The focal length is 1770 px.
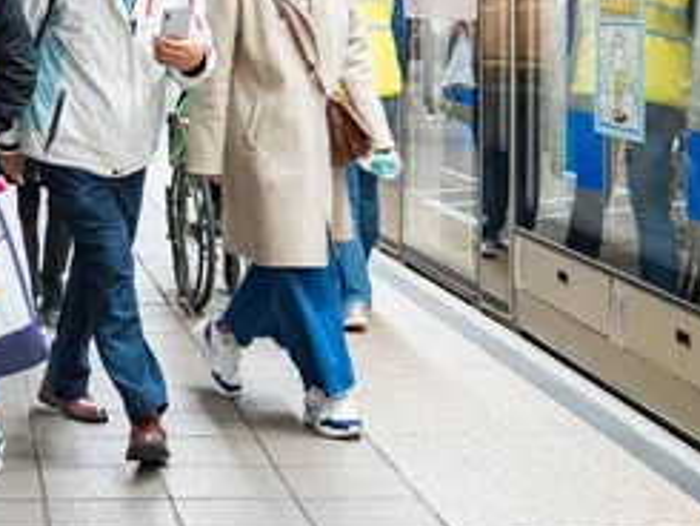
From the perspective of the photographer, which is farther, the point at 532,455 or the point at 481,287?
the point at 481,287

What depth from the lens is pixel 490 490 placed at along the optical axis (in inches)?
170

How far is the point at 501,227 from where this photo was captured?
6.56 m

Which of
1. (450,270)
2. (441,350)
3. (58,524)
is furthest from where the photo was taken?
(450,270)

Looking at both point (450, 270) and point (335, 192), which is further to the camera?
point (450, 270)

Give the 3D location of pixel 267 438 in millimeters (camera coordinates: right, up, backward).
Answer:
(-222, -465, -4755)

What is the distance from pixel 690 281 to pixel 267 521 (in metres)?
1.56

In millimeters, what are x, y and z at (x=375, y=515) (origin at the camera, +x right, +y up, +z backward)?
(55, -565, -4050)

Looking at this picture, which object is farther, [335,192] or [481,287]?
[481,287]

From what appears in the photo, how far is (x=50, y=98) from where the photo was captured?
14.0 feet

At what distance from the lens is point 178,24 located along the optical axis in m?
4.15

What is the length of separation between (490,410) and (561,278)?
915mm

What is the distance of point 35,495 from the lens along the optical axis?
13.6ft

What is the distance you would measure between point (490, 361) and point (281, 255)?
135 cm

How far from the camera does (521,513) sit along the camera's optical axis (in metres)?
4.13

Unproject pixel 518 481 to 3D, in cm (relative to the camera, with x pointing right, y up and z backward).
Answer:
(41, -53, -439)

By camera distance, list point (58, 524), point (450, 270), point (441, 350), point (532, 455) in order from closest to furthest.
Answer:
point (58, 524) → point (532, 455) → point (441, 350) → point (450, 270)

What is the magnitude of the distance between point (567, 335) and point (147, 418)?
1.92 metres

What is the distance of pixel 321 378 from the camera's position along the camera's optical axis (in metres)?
4.74

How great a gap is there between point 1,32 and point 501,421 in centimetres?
189

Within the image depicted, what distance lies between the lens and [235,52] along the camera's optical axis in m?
4.75

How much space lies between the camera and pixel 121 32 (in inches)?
169

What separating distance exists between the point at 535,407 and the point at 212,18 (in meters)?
1.47
